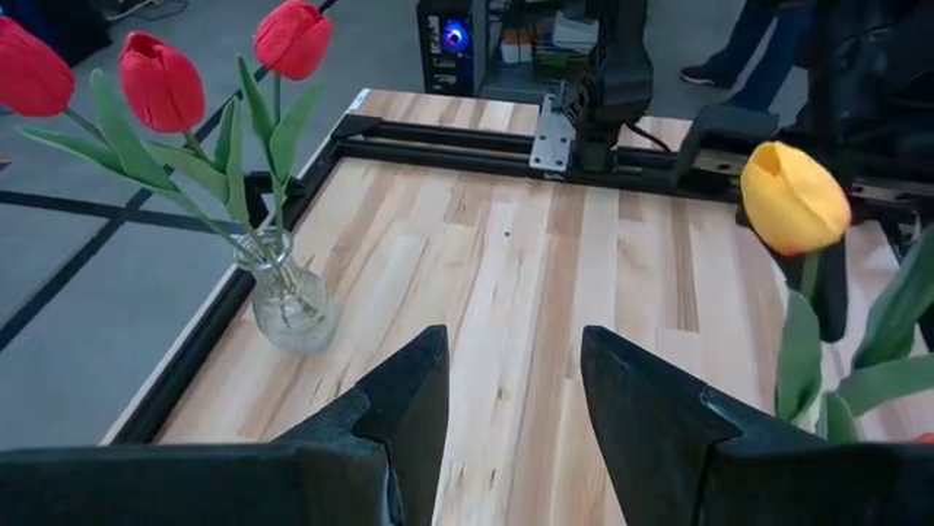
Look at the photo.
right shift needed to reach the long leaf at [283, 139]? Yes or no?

no

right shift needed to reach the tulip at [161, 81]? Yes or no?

no

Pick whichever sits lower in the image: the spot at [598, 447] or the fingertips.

In the image, the spot at [598, 447] appears lower than the fingertips.

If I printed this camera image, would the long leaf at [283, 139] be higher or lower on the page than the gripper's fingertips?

The long leaf at [283, 139] is higher in the camera image.

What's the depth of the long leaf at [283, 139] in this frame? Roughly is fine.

Roughly 320 millimeters from the viewpoint.

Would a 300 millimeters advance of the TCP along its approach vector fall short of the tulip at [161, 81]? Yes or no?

no

